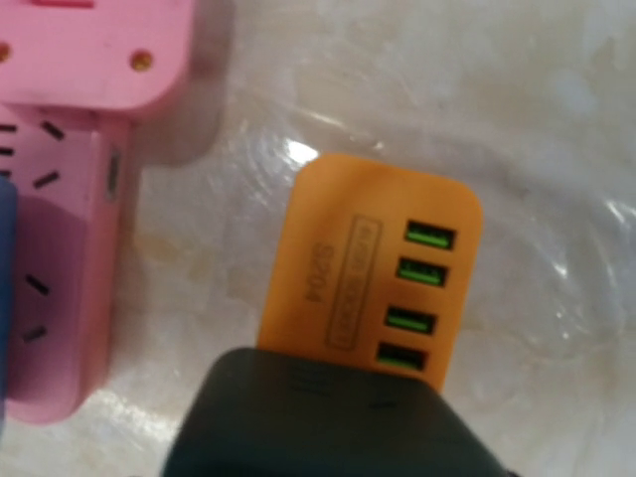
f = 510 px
(1) Depth check: which is nearer the camera, point x=315, y=288 or point x=559, y=400?
Solution: point x=315, y=288
(2) How far is point x=205, y=356 from where the picture was taken (cm)? Roughly is fine. Leave out the unit.
Solution: 16
(3) distance from camera to point x=137, y=101 (cm)? Roughly is fine. Leave out the unit.
Solution: 11
(4) Can you tell if point x=155, y=307 is more than 10 cm away from the camera? Yes or no?
Solution: Yes.
(5) Depth of point x=419, y=107 from the viewer (cm)? Roughly is fine. Leave out the unit.
Solution: 15
